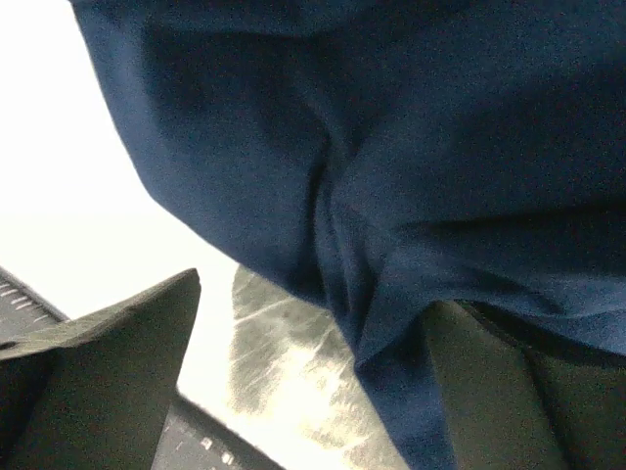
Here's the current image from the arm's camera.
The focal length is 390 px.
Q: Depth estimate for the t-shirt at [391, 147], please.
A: 5.3 inches.
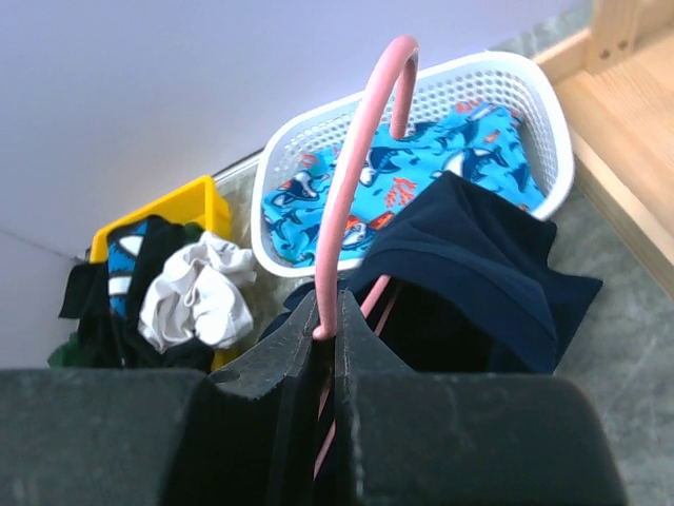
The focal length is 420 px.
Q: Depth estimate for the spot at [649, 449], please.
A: 13.4 inches.
